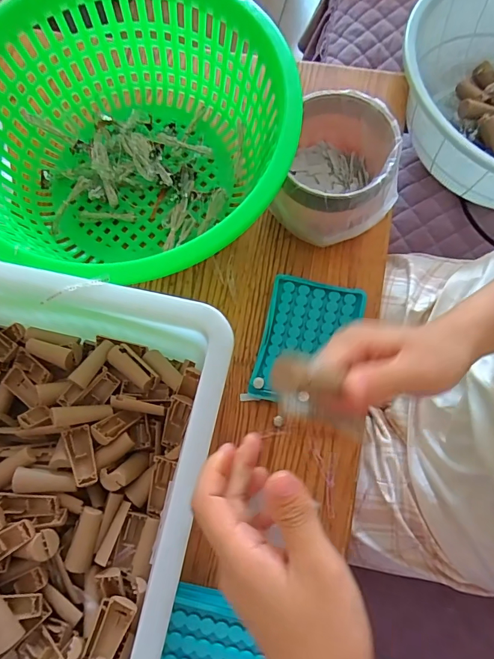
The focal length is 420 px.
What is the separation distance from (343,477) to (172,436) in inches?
6.53

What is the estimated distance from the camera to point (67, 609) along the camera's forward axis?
1.041 ft

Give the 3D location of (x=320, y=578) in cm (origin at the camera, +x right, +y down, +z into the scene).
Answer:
(3.3, 11.1, 18.2)

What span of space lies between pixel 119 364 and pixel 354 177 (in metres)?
0.31

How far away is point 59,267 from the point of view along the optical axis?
1.098 ft

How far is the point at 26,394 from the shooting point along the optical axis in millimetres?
385

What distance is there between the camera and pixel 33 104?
469 millimetres

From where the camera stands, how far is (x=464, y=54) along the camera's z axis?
0.62 metres

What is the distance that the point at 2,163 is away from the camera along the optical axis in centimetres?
43.8

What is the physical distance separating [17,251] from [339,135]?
1.120 feet

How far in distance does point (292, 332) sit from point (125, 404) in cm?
17.8

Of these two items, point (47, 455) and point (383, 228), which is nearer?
point (47, 455)

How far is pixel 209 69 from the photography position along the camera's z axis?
47.8cm

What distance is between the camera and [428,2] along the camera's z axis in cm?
54.1

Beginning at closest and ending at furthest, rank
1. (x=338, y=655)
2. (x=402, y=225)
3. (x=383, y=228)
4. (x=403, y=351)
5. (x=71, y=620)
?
(x=338, y=655) → (x=403, y=351) → (x=71, y=620) → (x=383, y=228) → (x=402, y=225)

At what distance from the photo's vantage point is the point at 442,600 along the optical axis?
17.37 inches

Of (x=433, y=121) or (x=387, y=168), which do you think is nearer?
(x=387, y=168)

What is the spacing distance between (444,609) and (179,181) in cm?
54.2

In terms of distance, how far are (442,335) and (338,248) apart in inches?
8.76

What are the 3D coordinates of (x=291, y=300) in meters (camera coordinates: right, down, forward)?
(0.045, -0.028, 0.437)

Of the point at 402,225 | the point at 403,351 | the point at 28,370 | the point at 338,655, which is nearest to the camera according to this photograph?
the point at 338,655

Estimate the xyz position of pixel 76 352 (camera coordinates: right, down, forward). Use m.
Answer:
(-0.159, 0.022, 0.383)

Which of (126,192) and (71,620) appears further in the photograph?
(126,192)
